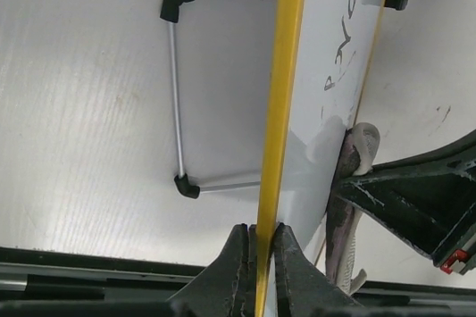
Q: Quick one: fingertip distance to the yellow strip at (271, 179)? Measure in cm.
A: around 4.2 centimetres
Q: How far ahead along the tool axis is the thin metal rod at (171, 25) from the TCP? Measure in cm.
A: around 14.9 centimetres
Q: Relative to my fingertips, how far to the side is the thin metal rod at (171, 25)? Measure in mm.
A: 63 millimetres left
